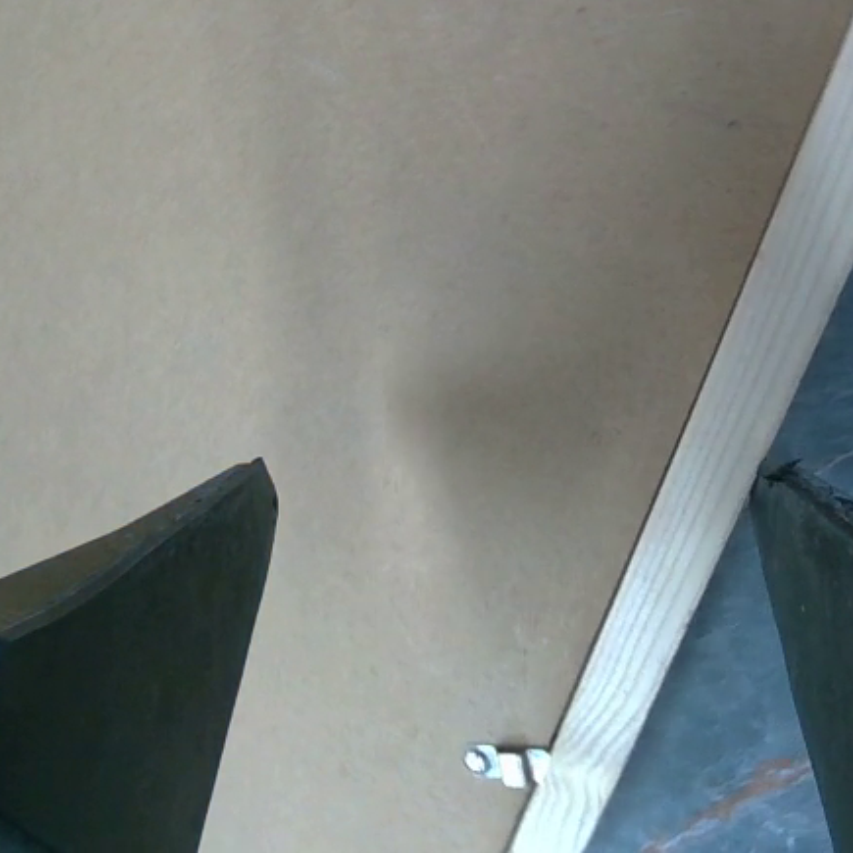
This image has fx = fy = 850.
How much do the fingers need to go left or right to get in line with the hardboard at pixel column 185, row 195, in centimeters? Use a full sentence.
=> Taken left-right from the claw, the hardboard at pixel column 185, row 195 is located 7.5 cm left.
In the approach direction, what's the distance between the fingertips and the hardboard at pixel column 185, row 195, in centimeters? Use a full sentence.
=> Depth-wise, along the approach, the hardboard at pixel column 185, row 195 lies in front of the fingers by 7.4 cm.
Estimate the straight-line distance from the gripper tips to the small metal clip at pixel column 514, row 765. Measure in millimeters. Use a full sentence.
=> Distance from the claw tips to the small metal clip at pixel column 514, row 765 is estimated at 88 mm.
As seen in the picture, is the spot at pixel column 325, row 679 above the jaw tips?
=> No.
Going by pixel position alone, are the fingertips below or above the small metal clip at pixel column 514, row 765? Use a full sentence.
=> The fingertips appear above the small metal clip at pixel column 514, row 765 in the camera image.
